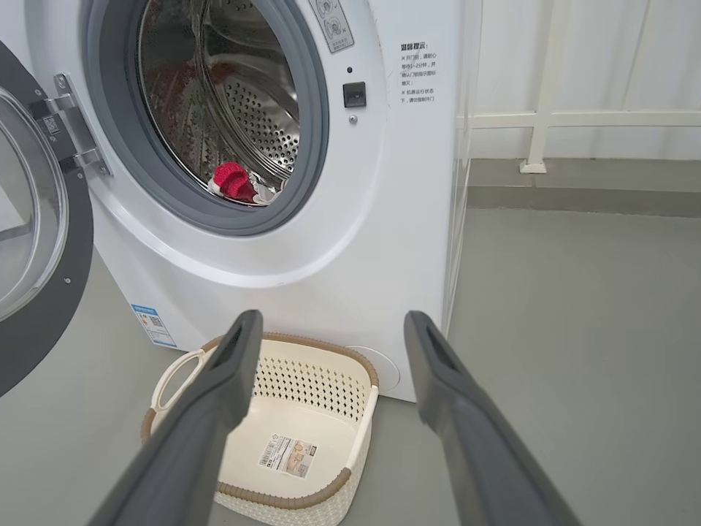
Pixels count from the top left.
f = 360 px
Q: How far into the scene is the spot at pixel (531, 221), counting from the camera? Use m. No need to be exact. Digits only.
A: 1.11
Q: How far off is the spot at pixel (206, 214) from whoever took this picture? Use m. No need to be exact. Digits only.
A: 0.54
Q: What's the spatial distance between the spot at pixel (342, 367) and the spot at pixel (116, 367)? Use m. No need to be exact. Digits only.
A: 0.56
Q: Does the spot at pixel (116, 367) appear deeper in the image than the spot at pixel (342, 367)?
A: yes
